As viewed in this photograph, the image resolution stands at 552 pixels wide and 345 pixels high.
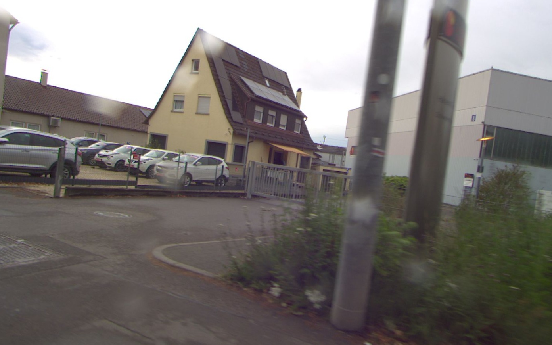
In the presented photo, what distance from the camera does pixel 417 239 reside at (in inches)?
195

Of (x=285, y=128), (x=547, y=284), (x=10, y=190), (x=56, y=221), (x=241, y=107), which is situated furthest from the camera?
(x=285, y=128)

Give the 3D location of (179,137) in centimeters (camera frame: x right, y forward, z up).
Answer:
(-720, 2954, 248)

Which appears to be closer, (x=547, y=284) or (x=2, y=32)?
(x=547, y=284)

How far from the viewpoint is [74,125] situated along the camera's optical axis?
36906mm

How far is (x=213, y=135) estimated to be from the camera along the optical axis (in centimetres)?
2776

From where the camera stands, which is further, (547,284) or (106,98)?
(106,98)

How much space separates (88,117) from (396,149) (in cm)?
3615

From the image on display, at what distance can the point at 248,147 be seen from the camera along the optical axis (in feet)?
93.2

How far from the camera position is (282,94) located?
114 feet

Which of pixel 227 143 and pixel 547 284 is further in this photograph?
pixel 227 143

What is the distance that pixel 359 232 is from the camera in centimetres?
350

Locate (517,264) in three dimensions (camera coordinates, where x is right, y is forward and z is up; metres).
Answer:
(2.38, 3.78, -0.87)

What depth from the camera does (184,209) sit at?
1131 cm

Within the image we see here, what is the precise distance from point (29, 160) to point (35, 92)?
28414mm

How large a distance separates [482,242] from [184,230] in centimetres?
549

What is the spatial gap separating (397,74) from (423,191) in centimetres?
193

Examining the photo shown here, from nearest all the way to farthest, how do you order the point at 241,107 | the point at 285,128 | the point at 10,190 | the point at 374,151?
the point at 374,151, the point at 10,190, the point at 241,107, the point at 285,128

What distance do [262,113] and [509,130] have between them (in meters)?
22.7

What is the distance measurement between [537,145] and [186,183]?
108ft

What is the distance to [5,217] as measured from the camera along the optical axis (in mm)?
6992

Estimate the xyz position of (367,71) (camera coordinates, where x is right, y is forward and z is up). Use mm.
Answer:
(819, 3486, 867)

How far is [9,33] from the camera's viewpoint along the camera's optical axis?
99.7ft
